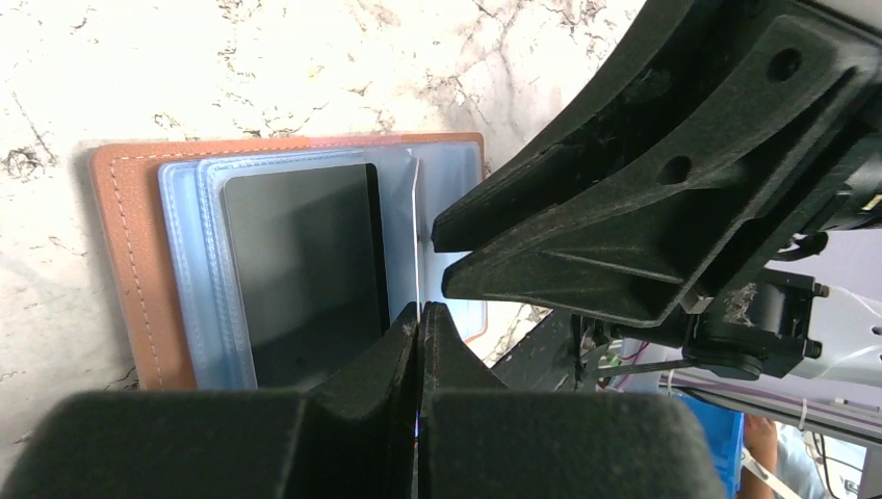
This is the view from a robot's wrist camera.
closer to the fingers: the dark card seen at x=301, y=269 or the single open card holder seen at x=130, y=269 the dark card
